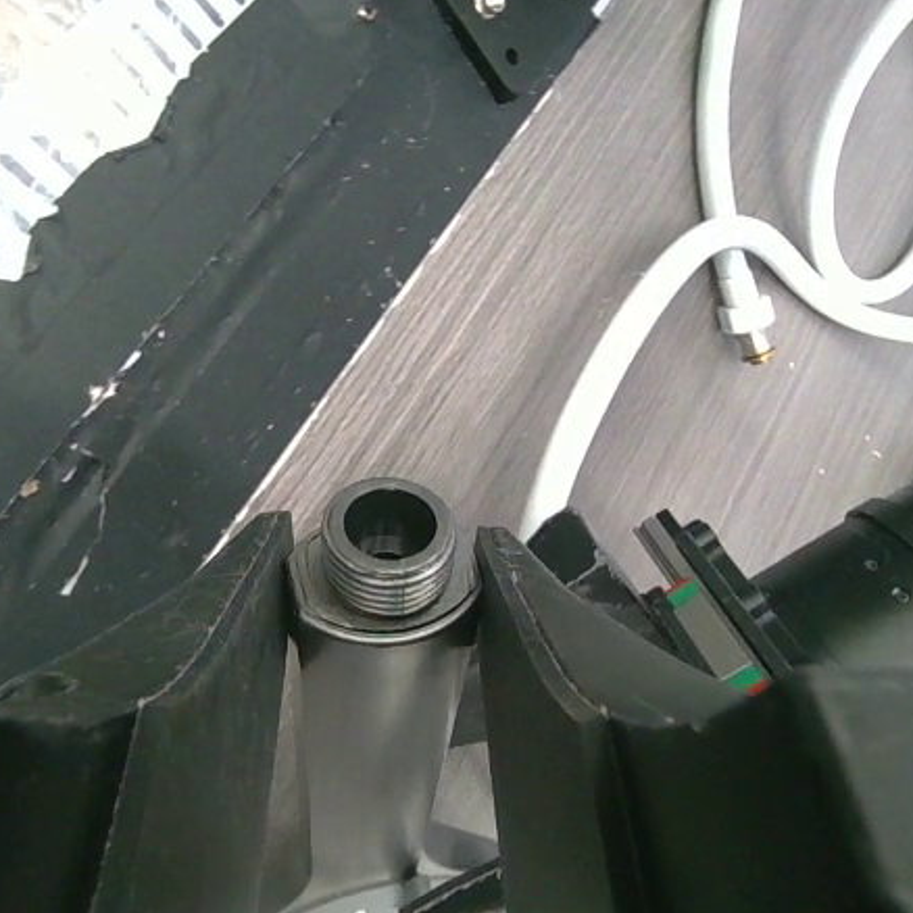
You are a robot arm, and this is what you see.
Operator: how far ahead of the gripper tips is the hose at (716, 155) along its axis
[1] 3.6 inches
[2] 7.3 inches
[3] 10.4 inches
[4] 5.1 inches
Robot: 3
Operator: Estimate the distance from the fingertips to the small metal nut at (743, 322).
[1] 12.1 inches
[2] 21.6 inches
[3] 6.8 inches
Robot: 1
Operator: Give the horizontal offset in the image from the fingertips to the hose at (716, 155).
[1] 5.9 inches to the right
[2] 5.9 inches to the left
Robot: 1
